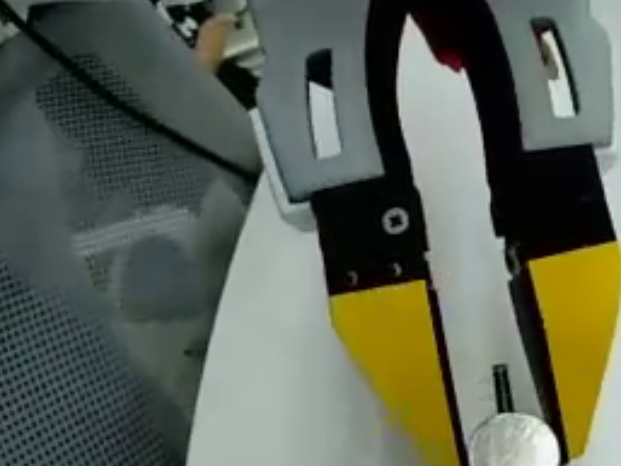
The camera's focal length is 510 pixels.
### Point (395,196) is how far from the camera?
Approximately 10 cm

### Need the farther of point (136,83) and point (542,373) from the camera.
Point (136,83)

### Which one is closer up, point (298,100) or point (259,165)?
Point (298,100)

### Guess how far point (180,141) is from the lens.
Approximately 30 cm

### Work out how far point (585,298) is from the camera's viewpoint.
Approximately 9 cm

### How far is point (136,83) away from point (585,298)?
Approximately 27 cm

